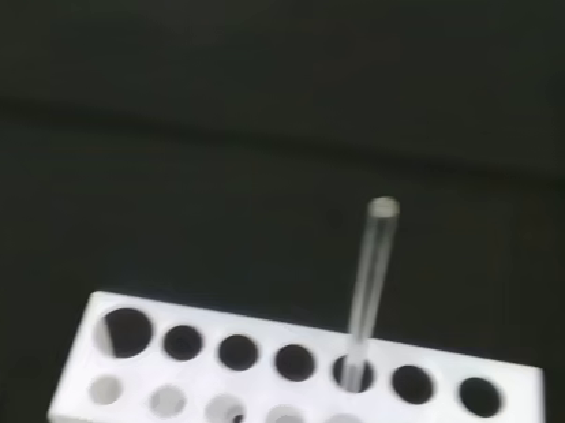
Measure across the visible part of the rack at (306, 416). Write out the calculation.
Real span ≈ 23.2 cm
Edges: (55, 395), (543, 395)
Span in pixels = 543 - 55 = 488 px
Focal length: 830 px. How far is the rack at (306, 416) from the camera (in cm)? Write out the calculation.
Depth = focal length × real span / span in pixels = 830 × 23.2 / 488 = 39.5 cm
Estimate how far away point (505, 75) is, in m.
0.674
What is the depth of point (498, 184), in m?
0.599
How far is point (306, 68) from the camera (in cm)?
68.3
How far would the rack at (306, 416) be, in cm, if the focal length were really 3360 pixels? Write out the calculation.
Depth = focal length × real span / span in pixels = 3360 × 23.2 / 488 = 159.7 cm
